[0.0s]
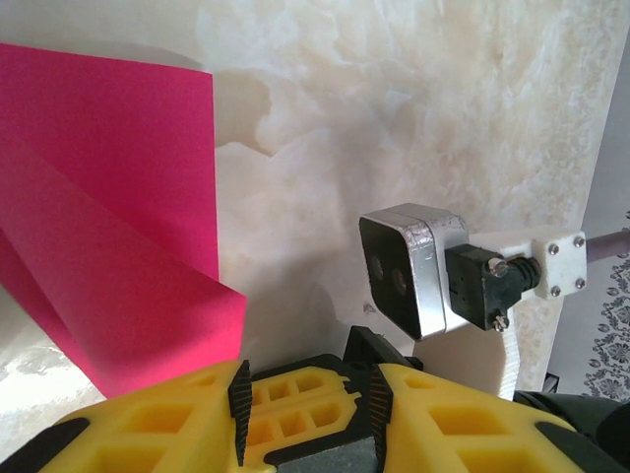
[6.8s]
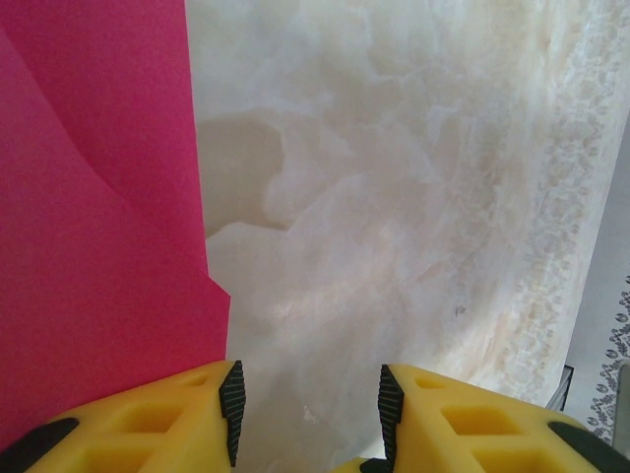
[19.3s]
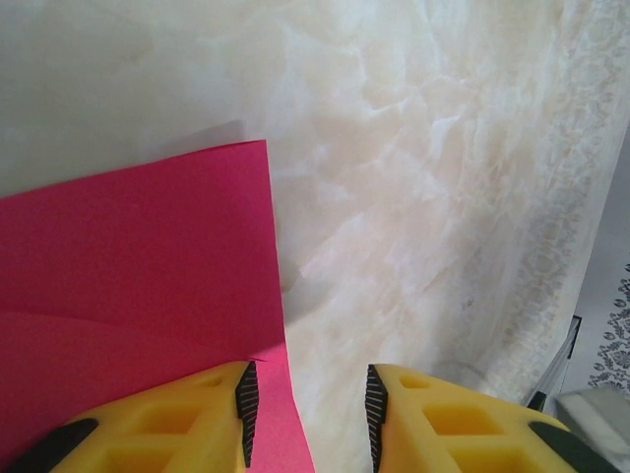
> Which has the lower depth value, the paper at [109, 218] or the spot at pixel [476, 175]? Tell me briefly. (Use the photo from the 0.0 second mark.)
It's the paper at [109, 218].
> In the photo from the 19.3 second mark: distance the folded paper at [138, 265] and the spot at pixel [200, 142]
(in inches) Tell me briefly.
Roughly 1.0 inches in a straight line.
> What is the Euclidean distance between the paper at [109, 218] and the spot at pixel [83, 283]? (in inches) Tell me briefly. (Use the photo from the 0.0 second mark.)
0.7 inches or so.
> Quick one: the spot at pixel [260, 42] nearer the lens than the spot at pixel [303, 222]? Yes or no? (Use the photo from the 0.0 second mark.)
Yes
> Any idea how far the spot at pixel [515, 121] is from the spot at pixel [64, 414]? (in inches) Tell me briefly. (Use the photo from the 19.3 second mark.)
Close to 8.1 inches.
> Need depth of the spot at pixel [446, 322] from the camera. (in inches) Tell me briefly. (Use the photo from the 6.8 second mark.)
Close to 7.6 inches.
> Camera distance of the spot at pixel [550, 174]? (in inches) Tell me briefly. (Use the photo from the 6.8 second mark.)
It's roughly 10.8 inches from the lens.
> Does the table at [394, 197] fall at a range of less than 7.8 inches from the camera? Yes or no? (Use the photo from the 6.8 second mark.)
Yes
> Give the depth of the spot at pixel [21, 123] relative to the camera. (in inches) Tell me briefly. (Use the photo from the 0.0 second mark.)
Around 3.5 inches.
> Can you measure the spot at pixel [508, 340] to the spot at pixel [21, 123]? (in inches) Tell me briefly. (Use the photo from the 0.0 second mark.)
6.0 inches
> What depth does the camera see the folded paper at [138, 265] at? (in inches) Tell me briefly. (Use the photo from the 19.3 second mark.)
Depth: 2.6 inches.
